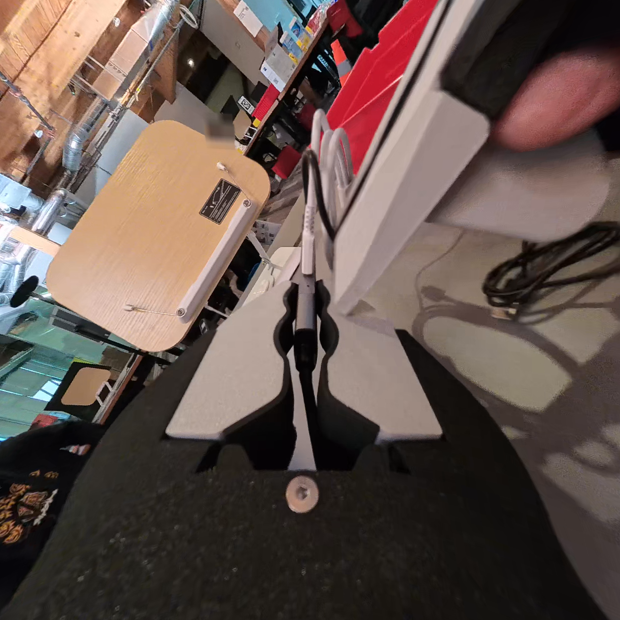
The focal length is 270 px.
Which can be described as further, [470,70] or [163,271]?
[163,271]

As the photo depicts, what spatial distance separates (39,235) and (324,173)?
5.410 meters

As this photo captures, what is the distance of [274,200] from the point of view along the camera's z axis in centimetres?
427.1

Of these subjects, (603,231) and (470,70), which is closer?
(470,70)

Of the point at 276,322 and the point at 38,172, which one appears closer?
the point at 276,322

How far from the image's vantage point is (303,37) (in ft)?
7.524

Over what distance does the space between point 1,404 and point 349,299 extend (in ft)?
24.792

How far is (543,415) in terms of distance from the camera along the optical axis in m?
0.143

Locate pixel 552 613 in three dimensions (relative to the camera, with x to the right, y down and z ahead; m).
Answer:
(0.033, 0.041, 0.039)

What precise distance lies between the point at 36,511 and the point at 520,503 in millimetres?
1288

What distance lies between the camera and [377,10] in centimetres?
212.5

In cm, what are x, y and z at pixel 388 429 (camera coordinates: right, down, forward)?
(1.8, 2.8, 6.4)

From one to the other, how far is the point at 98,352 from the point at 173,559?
6.095 meters

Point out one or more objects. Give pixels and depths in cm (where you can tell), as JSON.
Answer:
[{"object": "grey connector", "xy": [305, 314], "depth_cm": 10.5}, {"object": "tilted wooden board", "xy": [151, 234], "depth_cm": 41.8}, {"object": "coiled black cable", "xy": [543, 265]}]

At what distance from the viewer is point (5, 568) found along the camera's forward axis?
76.0 cm

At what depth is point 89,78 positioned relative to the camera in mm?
4127

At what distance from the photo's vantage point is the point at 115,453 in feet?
0.194

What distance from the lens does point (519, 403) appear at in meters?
0.153
